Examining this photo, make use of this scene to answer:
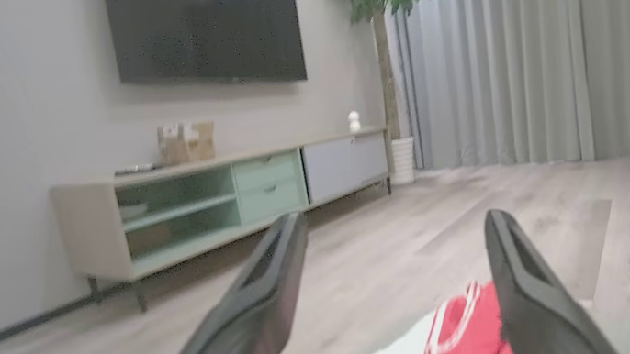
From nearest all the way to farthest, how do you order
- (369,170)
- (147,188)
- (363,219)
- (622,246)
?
1. (622,246)
2. (147,188)
3. (363,219)
4. (369,170)

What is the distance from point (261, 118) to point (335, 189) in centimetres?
60.5

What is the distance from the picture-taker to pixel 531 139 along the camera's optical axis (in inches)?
136.95

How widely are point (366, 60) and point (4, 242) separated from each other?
8.840ft

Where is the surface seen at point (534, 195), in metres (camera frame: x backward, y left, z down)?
(-2.427, -1.262, 0.107)

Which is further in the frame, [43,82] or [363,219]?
[363,219]

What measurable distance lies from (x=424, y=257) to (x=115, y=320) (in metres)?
1.188

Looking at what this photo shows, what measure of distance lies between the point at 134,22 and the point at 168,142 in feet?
1.723

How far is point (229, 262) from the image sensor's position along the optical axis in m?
2.236

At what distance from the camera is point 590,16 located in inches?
122.04

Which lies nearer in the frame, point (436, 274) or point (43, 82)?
point (436, 274)

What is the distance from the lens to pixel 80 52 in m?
2.016

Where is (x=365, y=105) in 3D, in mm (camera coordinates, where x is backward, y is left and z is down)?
(-3601, -405, -577)

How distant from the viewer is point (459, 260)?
167.1 cm

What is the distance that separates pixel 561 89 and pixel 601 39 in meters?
0.451

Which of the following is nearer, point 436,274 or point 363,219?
point 436,274

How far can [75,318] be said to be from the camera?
1.853 metres

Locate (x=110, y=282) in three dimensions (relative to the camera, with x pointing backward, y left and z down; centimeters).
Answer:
(-206.4, 86.0, 45.2)

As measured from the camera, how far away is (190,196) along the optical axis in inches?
88.22

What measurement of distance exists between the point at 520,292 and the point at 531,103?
382.6cm

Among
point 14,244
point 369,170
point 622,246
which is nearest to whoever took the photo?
point 622,246

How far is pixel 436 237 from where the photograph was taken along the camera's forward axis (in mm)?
2006

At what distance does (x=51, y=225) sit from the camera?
190.6cm
